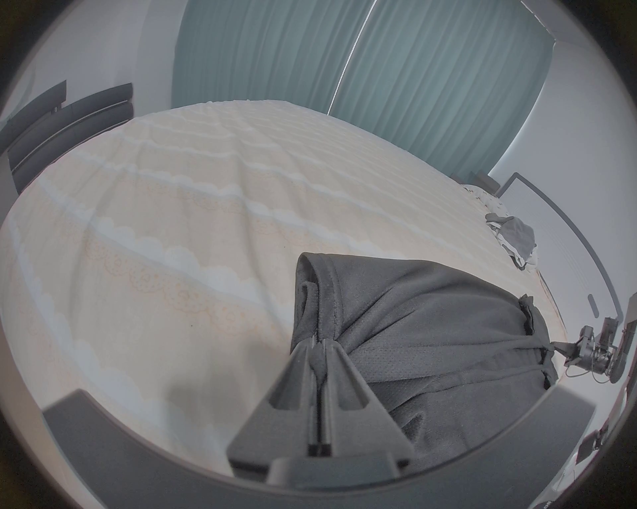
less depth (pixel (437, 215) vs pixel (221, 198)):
Pixel (221, 198)
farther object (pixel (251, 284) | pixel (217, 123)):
Pixel (217, 123)
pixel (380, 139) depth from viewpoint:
0.880 metres
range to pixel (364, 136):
0.695 metres
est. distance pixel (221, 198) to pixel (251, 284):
0.087 metres
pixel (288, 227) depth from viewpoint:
0.139 metres
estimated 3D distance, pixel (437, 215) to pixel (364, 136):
0.614 metres
